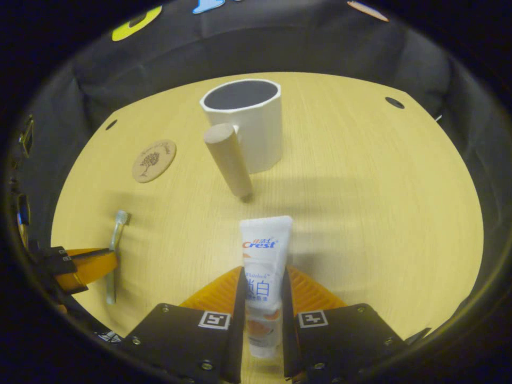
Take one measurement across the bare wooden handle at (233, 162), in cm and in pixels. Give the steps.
True size ≈ 2.0 cm
Opposite edges: (218, 168), (243, 159)
Size in the image = √((243 - 218)² + (168 - 159)²) = 27 px
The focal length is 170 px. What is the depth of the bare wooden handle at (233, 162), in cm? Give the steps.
Distance from the camera = focal length · true size / size in the image = 170 · 2.0 / 27 = 12.6 cm
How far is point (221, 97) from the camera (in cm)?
15.5
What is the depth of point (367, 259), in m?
0.145
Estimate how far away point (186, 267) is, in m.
0.160
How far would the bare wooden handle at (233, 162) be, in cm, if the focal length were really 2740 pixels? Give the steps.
Distance from the camera = focal length · true size / size in the image = 2740 · 2.0 / 27 = 203.0 cm
